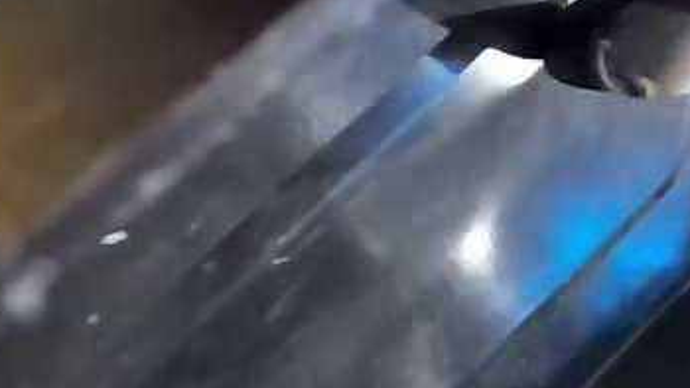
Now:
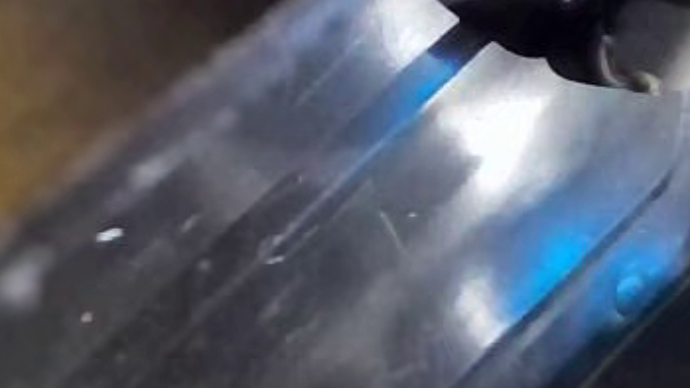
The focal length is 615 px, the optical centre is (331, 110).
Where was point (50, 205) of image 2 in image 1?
on the gripper
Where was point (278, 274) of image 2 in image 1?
moved
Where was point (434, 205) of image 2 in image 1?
moved
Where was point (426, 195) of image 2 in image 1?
moved
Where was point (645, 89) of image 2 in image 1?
on the gripper
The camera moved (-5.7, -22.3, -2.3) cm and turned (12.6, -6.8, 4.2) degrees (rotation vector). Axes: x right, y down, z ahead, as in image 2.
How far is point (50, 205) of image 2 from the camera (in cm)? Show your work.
Same point in image 1: it moves with the camera, so can't triangulate
Estimated depth ≈ 3.9 cm
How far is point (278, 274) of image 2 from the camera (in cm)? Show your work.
Same point in image 1: it moved, so can't triangulate
Estimated depth ≈ 10.2 cm
